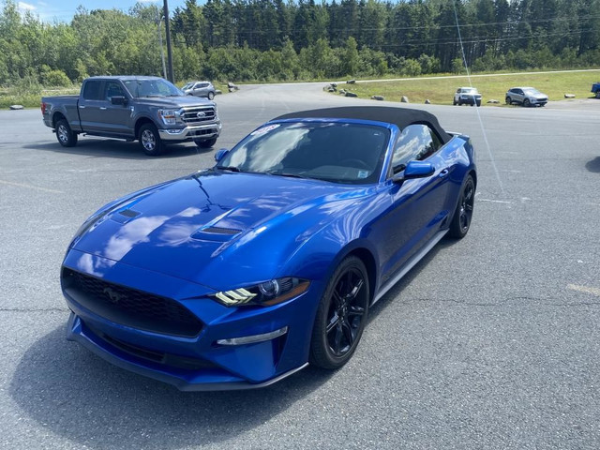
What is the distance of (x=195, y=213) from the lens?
3.21m

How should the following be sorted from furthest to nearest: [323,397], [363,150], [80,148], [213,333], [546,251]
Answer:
[80,148] → [546,251] → [363,150] → [323,397] → [213,333]

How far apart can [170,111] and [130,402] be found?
10041mm

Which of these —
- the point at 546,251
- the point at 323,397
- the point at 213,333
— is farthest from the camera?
the point at 546,251

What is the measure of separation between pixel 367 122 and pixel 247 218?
5.83ft

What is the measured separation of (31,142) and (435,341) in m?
15.4

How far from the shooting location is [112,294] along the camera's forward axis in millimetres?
2709

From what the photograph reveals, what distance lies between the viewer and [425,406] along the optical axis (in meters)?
2.76

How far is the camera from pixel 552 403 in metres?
2.78

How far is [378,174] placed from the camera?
3.76 m

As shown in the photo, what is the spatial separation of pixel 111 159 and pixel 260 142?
8312 mm

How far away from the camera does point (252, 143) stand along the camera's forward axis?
4551 mm

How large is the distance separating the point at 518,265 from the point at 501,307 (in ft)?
3.44

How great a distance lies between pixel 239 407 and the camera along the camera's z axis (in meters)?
2.76

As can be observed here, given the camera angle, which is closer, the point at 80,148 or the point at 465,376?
the point at 465,376

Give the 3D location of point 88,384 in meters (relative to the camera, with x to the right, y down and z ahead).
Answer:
(-1.29, 0.98, 2.95)

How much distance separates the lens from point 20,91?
42.2 m

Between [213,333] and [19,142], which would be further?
[19,142]

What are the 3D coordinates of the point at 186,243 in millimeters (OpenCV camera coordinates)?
(-662, 106, 2799)

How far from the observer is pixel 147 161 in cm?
1137

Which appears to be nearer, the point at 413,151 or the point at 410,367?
the point at 410,367

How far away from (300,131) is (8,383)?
9.60 ft

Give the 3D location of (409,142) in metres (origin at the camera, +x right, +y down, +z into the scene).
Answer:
(1.00, -0.76, 4.39)
